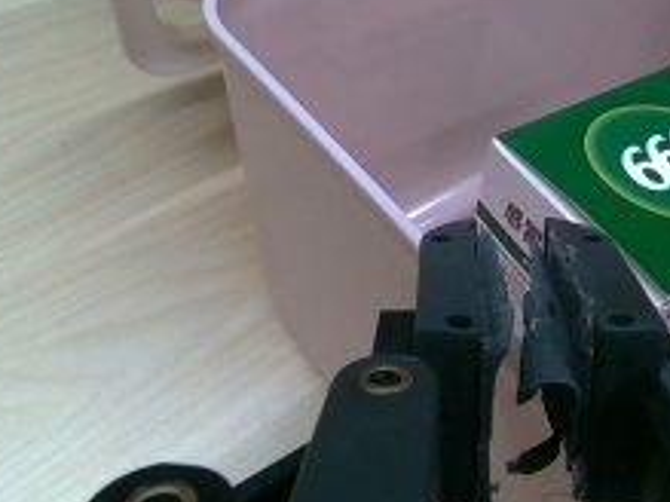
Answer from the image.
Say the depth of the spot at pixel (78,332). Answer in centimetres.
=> roughly 25.9 centimetres
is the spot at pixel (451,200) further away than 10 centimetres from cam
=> yep
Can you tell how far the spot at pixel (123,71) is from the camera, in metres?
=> roughly 0.353 metres
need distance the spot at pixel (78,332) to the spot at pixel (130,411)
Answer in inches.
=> roughly 1.6 inches
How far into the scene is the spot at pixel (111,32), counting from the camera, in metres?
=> roughly 0.375 metres
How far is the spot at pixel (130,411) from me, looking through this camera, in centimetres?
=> roughly 23.9 centimetres
